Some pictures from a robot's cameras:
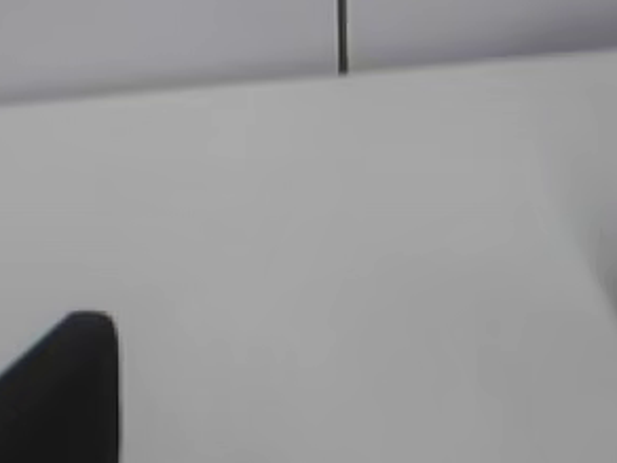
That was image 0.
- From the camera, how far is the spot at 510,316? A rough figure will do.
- 0.53 m
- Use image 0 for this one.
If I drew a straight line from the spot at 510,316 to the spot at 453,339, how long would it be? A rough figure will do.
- 0.03 m
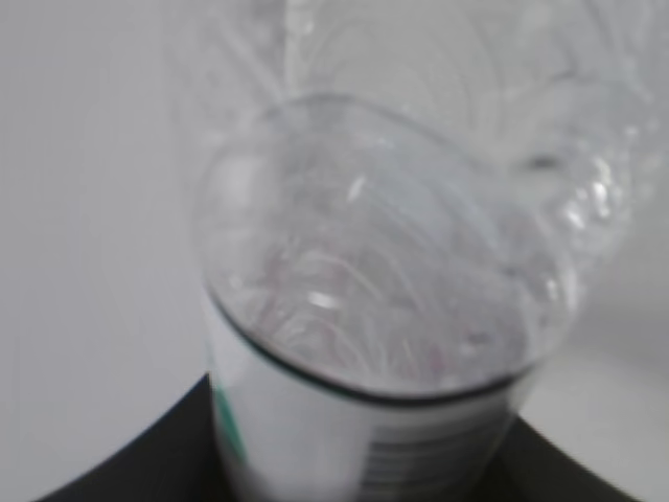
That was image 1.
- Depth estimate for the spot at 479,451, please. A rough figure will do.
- 0.08 m
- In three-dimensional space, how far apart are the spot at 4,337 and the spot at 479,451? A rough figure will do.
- 0.28 m
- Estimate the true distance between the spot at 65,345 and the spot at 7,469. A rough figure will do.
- 0.07 m
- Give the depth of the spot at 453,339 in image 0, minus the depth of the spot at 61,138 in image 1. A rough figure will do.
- 0.22 m
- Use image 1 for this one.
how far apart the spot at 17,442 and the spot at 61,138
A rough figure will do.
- 0.17 m
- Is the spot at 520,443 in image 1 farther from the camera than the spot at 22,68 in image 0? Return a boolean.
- False
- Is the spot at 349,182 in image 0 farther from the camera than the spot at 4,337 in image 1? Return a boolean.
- True
